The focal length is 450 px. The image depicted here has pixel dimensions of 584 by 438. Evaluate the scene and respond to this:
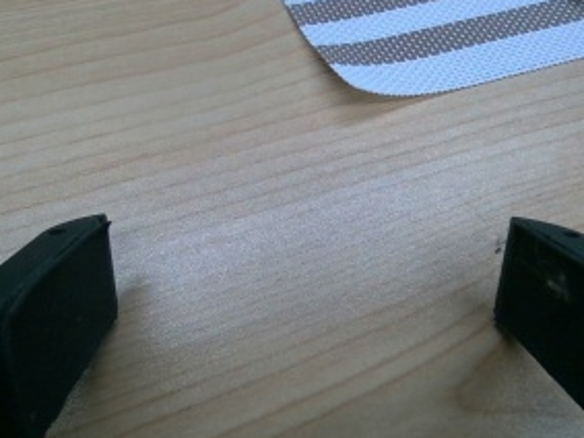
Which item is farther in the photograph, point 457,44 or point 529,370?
point 457,44

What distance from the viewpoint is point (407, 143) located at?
12.4 centimetres

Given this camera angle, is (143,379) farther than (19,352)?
Yes

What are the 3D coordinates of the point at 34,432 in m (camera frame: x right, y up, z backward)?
(-0.037, -0.031, -0.062)

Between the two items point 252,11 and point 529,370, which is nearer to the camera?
point 529,370

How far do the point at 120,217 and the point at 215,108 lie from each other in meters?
0.041

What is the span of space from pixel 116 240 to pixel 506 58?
12.6cm

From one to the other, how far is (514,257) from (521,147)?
2.07 inches

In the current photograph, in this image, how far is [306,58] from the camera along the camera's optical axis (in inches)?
5.37

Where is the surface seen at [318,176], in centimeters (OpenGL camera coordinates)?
(0.7, 1.1, -11.8)

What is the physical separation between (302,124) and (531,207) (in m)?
0.063

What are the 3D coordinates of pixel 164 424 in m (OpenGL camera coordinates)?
(-0.026, -0.041, -0.089)

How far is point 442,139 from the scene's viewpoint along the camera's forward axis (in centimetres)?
12.6

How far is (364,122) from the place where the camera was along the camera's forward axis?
127mm

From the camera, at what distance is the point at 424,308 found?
4.09 inches

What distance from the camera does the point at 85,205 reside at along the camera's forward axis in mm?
109

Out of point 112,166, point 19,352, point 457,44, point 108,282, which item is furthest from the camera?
point 457,44

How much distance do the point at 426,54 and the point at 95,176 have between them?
0.103 meters

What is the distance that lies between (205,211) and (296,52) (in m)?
0.060

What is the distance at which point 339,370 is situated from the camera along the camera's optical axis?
96 millimetres

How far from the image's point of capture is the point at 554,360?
0.260 ft

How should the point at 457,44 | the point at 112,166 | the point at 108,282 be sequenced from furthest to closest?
1. the point at 457,44
2. the point at 112,166
3. the point at 108,282

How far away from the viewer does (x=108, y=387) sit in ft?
0.299
